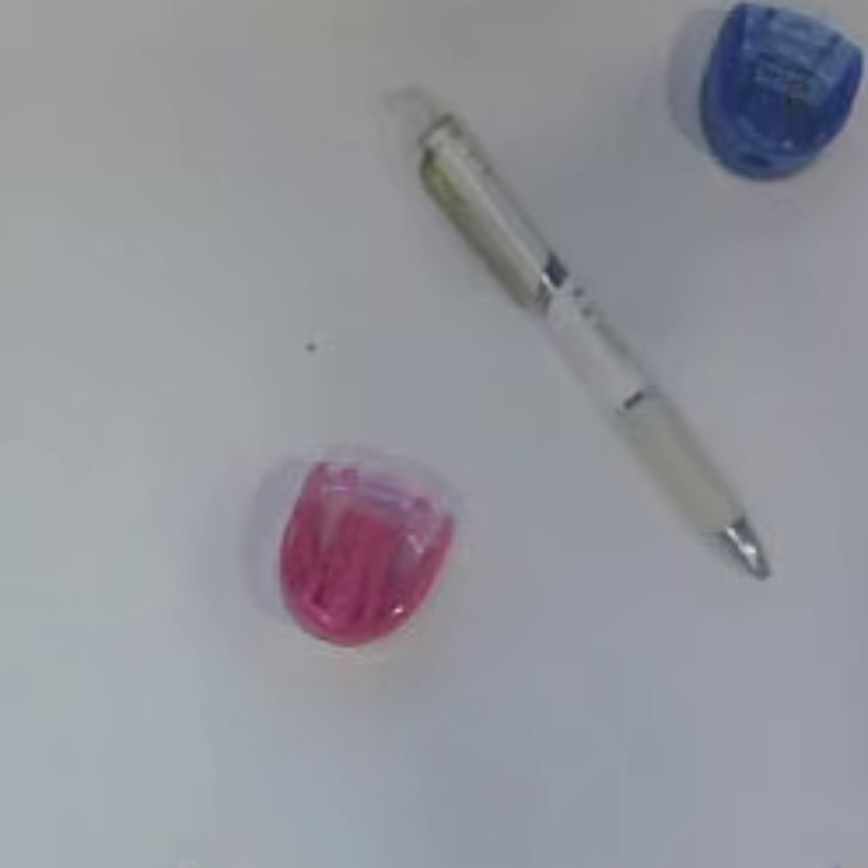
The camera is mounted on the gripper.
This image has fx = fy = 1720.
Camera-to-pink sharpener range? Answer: 402 mm
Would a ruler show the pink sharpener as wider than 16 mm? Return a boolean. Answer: true
